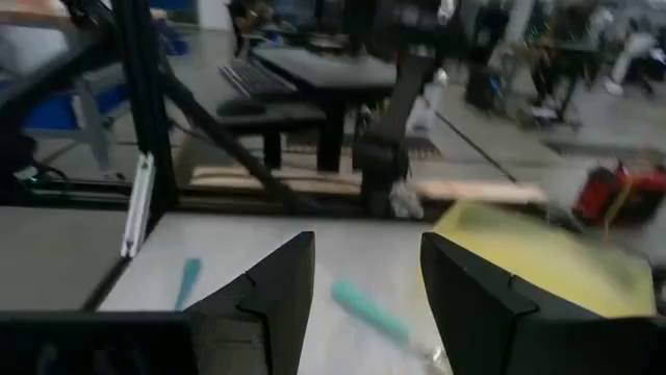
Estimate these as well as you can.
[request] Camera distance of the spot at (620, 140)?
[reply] 4068 millimetres
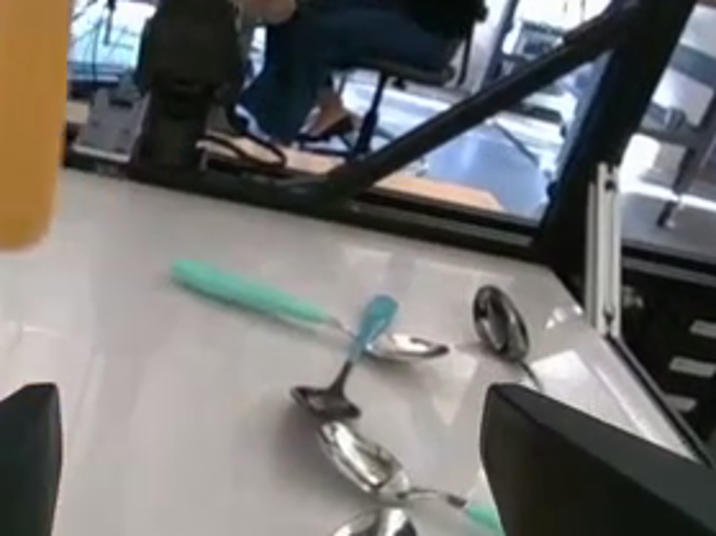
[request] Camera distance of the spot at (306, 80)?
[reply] 2466 millimetres
